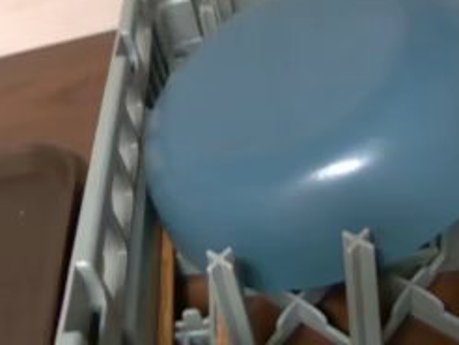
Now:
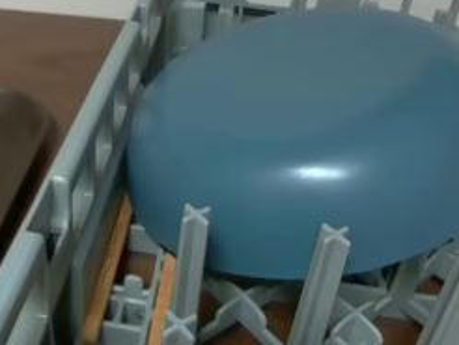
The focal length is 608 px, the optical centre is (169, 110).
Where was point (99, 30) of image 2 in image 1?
[101, 46]
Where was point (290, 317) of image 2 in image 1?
[345, 312]
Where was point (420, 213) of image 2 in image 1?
[439, 187]
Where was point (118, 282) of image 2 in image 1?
[178, 318]
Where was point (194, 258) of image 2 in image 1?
[232, 300]
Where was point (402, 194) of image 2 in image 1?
[415, 175]
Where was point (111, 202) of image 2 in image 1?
[149, 240]
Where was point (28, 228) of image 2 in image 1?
[66, 326]
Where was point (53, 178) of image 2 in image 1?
[76, 263]
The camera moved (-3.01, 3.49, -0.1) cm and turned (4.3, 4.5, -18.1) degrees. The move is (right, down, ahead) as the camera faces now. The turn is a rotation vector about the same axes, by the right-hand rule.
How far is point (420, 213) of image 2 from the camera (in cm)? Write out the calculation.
In image 1: (439, 187)
Lens distortion: small
Without the rotation = (439, 187) rotated by (-4.3, -4.5, 18.1) degrees = (345, 302)
Shift in y = 302 - 213 = 89 px
Pixels from centre = 302 - 110 = 192 px
Depth = (focal length * move down - pixels from centre * move ahead) / shift = (608 * 3.49 - 192 * (-0.1)) / 89 = (2121.92 - (-19.2)) / 89 = 2141.12 / 89 = 24.1 cm
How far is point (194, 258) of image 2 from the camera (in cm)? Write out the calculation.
In image 1: (232, 300)
Lens distortion: small
Without the rotation = (232, 300) rotated by (-4.3, -4.5, 18.1) degrees = (115, 353)
Shift in y = 353 - 258 = 95 px
Pixels from centre = 353 - 110 = 243 px
Depth = (focal length * move down - pixels from centre * move ahead) / shift = (608 * 3.49 - 243 * (-0.1)) / 95 = (2121.92 - (-24.3)) / 95 = 2146.22 / 95 = 22.6 cm
